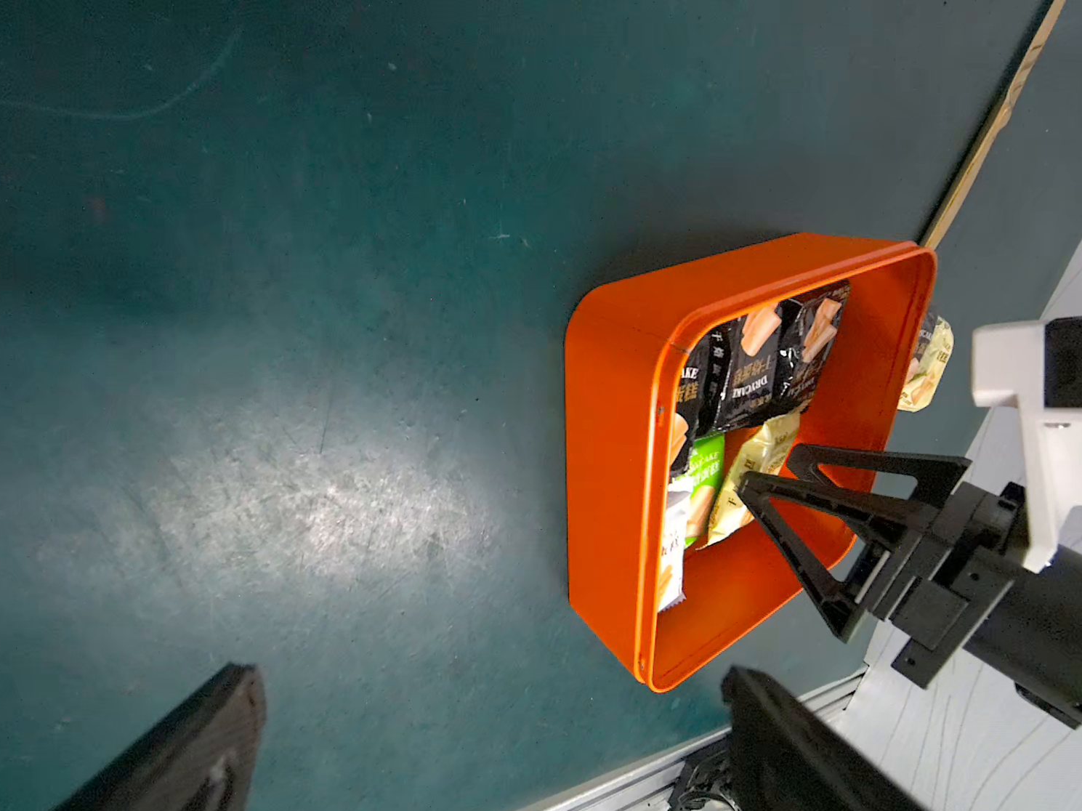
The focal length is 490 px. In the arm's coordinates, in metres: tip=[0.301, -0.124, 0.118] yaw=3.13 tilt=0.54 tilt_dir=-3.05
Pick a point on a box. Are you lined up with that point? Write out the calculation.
Box: at (610, 453)
Spot straight below the gripper: (348, 466)
Error right in the picture ≈ 0.096 m
Error up in the picture ≈ -0.005 m, ignoring height (the point only appears above the landing spot because of the viewpoint)
Picture right, in the arm's axes = (cos(yaw), sin(yaw)) = (cos(3.13), sin(3.13)) = (-1.000, 0.012)
Picture up, in the arm's axes = (-sin(yaw), cos(yaw)) = (-0.012, -1.000)
Move = error right * picture right + error up * picture up = 0.096 * (-1.000, 0.012) + (-0.005) * (-0.012, -1.000) = (-0.096, 0.006) m
New position = tip + move = (0.301, -0.124) + (-0.096, 0.006) = (0.205, -0.118) m
Length of the move = sqrt((-0.096)^2 + 0.006^2) = 0.096 m
Lined up (within 0.02 m)? 0.096 >= 0.02, so no
